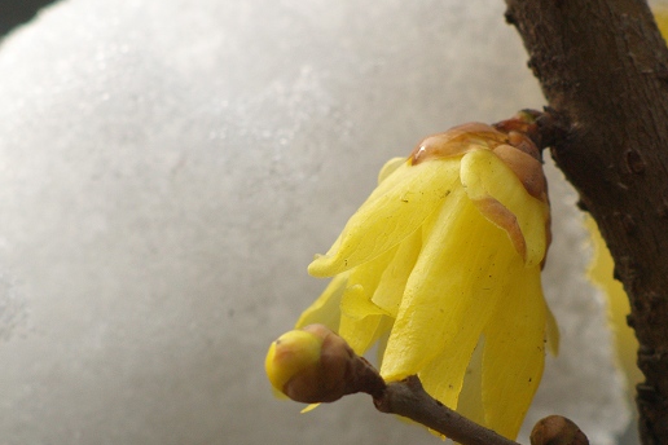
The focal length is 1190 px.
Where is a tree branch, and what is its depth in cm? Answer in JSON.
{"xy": [642, 164], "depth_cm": 8.6}
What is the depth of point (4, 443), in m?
0.102
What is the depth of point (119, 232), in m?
0.108
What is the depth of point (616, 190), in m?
0.087
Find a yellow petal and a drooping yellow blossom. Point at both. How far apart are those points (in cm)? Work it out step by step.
Yellow petal: pixel (448, 287), depth ≈ 7.6 cm
Drooping yellow blossom: pixel (449, 274), depth ≈ 7.6 cm
Offset across the image ≈ 0.1 cm
Depth offset = 7.6 − 7.6 = 0.0 cm
Distance = √(offset across the image² + depth offset²) = √(0.1² + 0.0²) = 0.1 cm
